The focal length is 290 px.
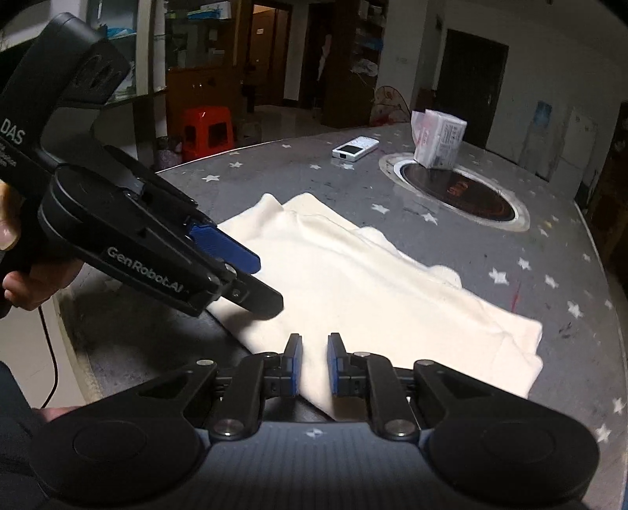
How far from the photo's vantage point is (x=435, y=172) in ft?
1.746

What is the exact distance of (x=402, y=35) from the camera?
2.948m

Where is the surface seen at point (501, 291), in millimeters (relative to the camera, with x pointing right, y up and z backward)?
(195, -20, -257)

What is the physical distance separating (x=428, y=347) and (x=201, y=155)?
2011 millimetres

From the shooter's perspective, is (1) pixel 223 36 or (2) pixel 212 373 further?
(1) pixel 223 36

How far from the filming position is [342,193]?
37.8cm

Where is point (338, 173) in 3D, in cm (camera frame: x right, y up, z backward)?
(3.8, 15.2, -43.4)

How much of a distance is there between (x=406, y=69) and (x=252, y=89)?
229.2 cm

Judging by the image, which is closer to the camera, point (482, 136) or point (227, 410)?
point (227, 410)

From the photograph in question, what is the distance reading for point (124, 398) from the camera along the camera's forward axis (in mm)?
56

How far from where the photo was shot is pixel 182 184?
0.361 m

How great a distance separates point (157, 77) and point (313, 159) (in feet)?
5.466

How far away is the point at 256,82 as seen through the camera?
3.843 metres

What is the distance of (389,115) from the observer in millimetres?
3456

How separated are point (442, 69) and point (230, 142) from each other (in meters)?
3.854

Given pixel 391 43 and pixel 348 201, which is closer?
pixel 348 201

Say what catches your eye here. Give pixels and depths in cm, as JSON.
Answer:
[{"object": "red stool", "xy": [208, 130], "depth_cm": 176.1}, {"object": "garment", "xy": [373, 283], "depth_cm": 21.5}]

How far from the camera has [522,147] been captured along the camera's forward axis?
3.366 m
